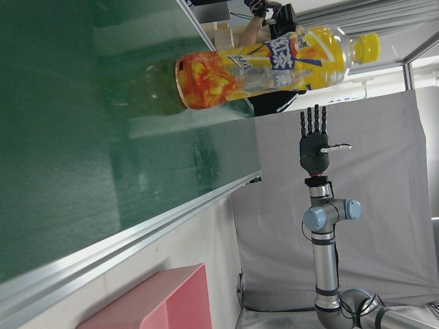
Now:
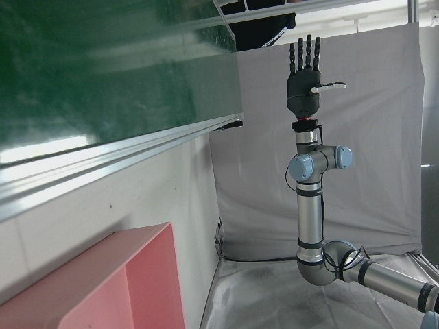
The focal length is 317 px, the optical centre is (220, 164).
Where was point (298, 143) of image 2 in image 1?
[311, 197]
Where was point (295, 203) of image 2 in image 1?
[311, 252]
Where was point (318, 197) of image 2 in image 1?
[332, 246]
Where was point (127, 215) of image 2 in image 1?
[168, 258]
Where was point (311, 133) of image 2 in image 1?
[323, 187]
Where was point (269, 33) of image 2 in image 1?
[282, 100]
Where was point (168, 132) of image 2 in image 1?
[212, 193]
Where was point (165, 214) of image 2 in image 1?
[195, 260]
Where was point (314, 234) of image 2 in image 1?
[330, 281]
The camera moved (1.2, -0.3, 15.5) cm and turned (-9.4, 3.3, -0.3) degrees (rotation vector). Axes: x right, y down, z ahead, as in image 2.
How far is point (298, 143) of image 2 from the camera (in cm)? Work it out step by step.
In image 1: (311, 197)
Lens distortion: small
With the camera's turn undone = (311, 197) rotated by (9.4, -3.3, 0.3) degrees = (291, 145)
Shift in x = 291 - 298 = -7 px, too small to triangulate
Depth: about 112.5 cm
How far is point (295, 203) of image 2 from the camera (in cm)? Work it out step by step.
In image 1: (311, 252)
Lens distortion: small
With the camera's turn undone = (311, 252) rotated by (9.4, -3.3, 0.3) degrees = (289, 198)
Shift in x = 289 - 295 = -6 px, too small to triangulate
Depth: about 150.0 cm
